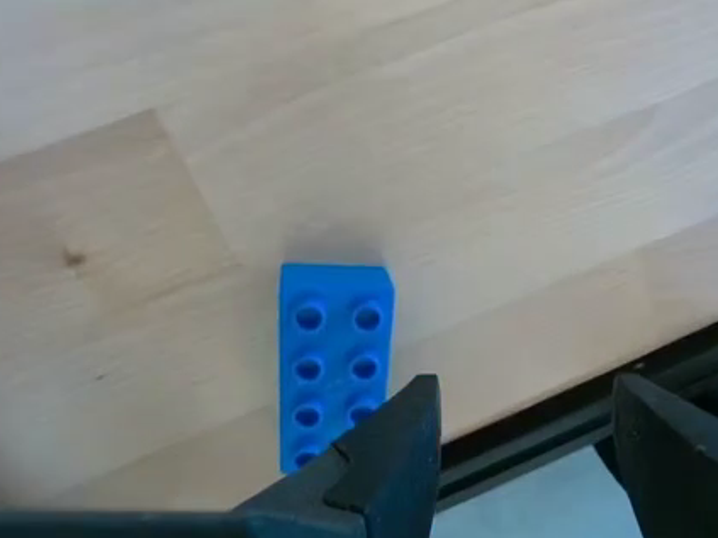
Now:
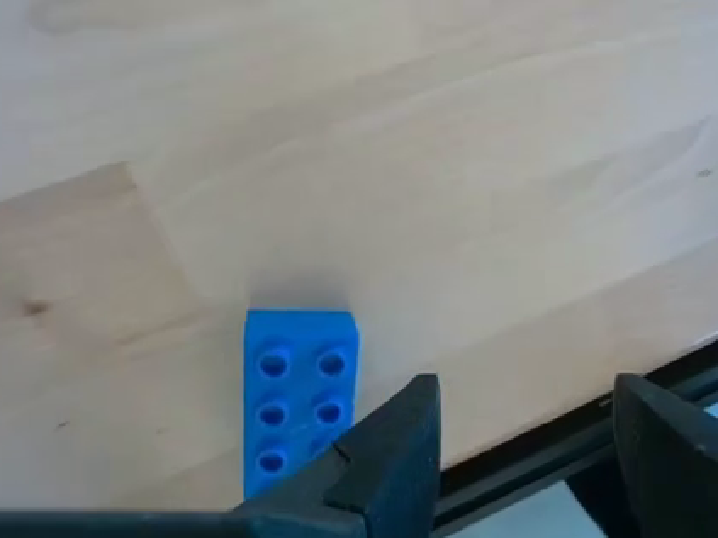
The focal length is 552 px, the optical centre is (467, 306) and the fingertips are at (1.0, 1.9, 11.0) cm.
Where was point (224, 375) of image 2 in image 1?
[259, 328]
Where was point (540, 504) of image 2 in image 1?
[566, 467]
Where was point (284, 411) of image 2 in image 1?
[319, 365]
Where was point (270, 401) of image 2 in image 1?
[306, 355]
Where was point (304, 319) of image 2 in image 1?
[339, 274]
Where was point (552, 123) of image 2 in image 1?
[593, 69]
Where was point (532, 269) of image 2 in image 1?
[568, 225]
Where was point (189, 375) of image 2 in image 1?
[225, 329]
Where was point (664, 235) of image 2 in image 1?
[710, 190]
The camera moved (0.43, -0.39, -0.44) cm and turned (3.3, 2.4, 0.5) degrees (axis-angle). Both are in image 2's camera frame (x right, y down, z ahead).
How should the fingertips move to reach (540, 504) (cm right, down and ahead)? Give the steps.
Same point in image 1: (566, 467)
Lens distortion: small
Corrected for the turn = (566, 467) rotated by (-3.3, -2.4, -0.5) degrees = (545, 500)
Parallax in x = 545 - 540 = 5 px, too small to triangulate
Depth ≈ 23.0 cm
Right of the camera = (x - centre x) · depth / focal length = (540 - 467) · 23.0 / 552 = 3.0 cm
Down from the camera = (y - centre y) · depth / focal length = (504 - 306) · 23.0 / 552 = 8.2 cm
Offset = (right, down, depth) - fingertips = (3.0, 8.2, 23.0) - (1.0, 1.9, 11.0) = (2.0, 6.3, 12.0) cm
Between the fingers? no
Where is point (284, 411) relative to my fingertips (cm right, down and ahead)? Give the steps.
Same point in image 1: (319, 365)
Lens distortion: small
Corrected for the turn = (319, 365) rotated by (-3.3, -2.4, -0.5) degrees = (293, 400)
Parallax in y = 400 - 411 = -11 px
Pixels from centre = 400 - 306 = 94 px
Depth = (focal length · move down - pixels from centre · move ahead) / parallax = (552 · (-0.39) - 94 · (-0.44)) / (-11) = (-215.28 - (-41.36)) / (-11) = -173.92 / (-11) = 15.8 cm
Right of the camera = (x - centre x) · depth / focal length = (284 - 467) · 15.8 / 552 = -5.2 cm
Down from the camera = (y - centre y) · depth / focal length = (411 - 306) · 15.8 / 552 = 3.0 cm
Offset = (right, down, depth) - fingertips = (-5.2, 3.0, 15.8) - (1.0, 1.9, 11.0) = (-6.2, 1.1, 4.8) cm
Between the fingers? no
